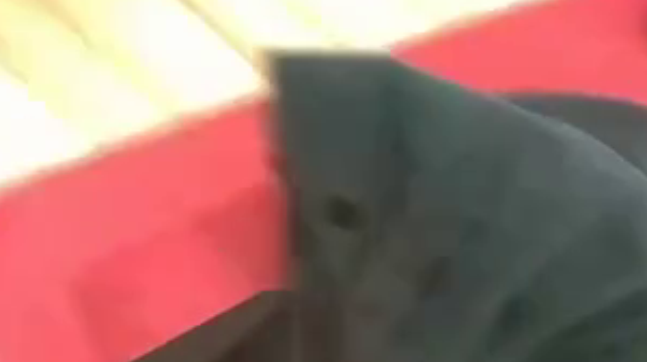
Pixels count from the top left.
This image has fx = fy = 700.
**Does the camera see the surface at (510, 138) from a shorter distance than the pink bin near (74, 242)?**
yes

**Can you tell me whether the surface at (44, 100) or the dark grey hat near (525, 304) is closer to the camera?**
the dark grey hat near (525, 304)

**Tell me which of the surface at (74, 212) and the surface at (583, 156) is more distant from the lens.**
the surface at (74, 212)

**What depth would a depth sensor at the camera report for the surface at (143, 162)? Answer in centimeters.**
23.7 cm

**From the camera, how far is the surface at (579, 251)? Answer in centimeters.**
14.7 cm

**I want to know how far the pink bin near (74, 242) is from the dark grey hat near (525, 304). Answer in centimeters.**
14.4 cm

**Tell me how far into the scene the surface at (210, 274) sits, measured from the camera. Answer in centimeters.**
23.3 cm

